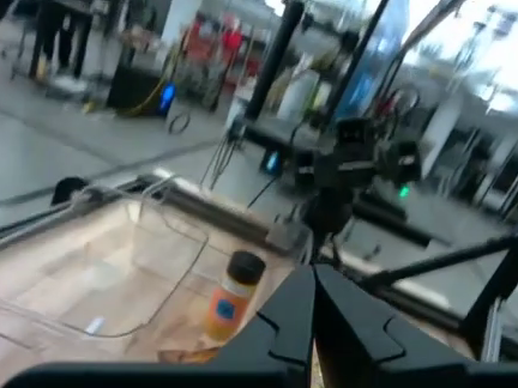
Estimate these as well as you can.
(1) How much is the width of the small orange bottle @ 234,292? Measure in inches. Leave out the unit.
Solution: 1.6
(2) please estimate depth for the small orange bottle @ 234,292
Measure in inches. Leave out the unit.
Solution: 18.2
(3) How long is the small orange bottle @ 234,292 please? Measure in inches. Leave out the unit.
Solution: 4.7
